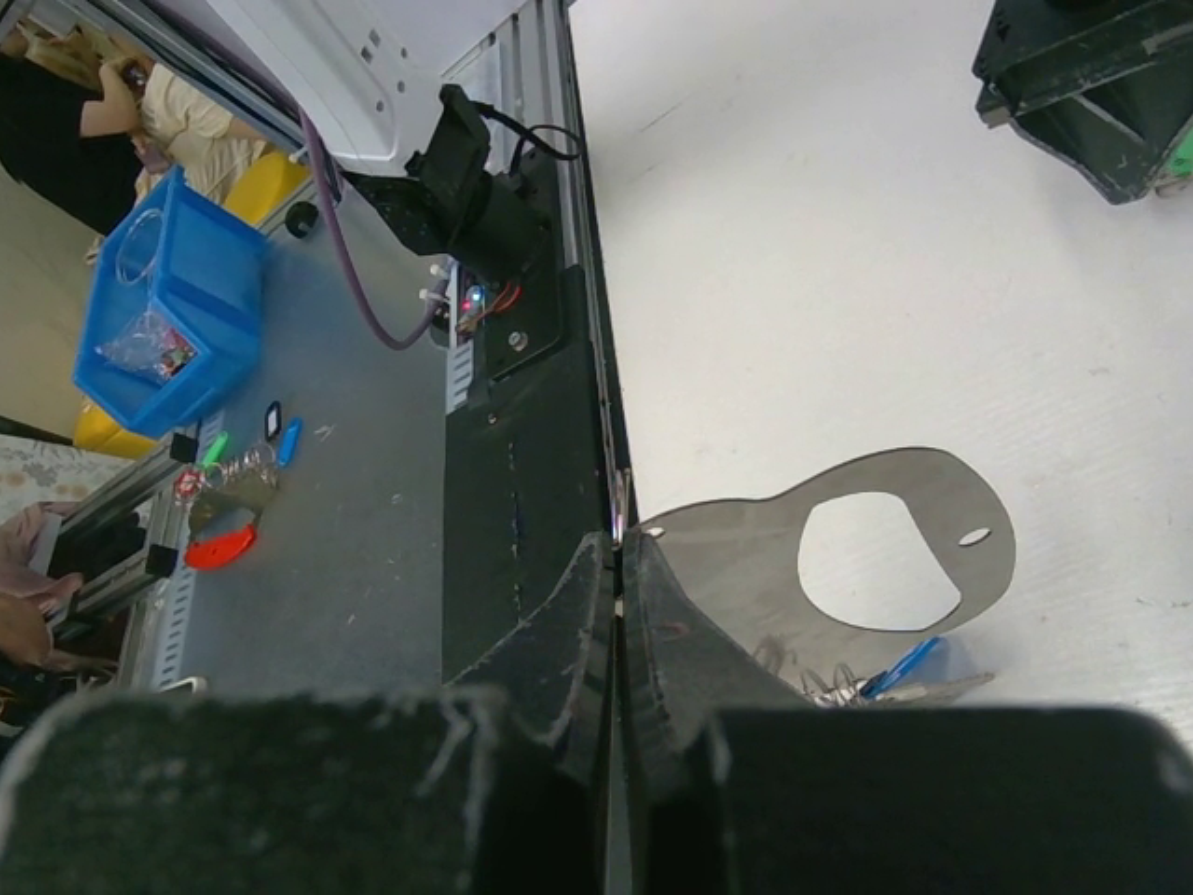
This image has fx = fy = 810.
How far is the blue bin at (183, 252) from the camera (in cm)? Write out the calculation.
Physical span ≈ 23.9 cm
Opposite edges: (98, 404), (243, 224)
Span in the image = √((243 - 98)² + (404 - 224)²) = 231 px
Distance from the camera = focal length · physical span / span in the image = 810 · 23.9 / 231 = 83.8 cm
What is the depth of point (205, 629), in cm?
67.3
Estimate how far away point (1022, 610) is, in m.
0.307
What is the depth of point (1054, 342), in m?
0.338
